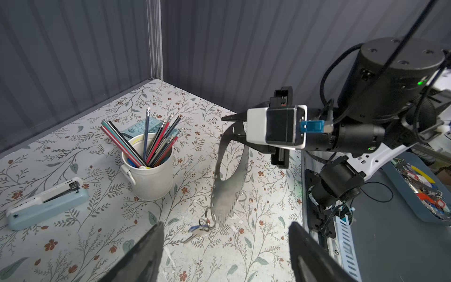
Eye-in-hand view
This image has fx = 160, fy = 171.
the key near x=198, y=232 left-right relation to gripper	left
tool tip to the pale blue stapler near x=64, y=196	37.9 cm
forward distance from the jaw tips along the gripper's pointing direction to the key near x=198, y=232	16.5 cm
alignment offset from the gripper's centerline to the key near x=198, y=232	5.7 cm left, then 23.4 cm down
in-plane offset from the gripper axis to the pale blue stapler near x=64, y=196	30.8 cm left, then 13.8 cm down
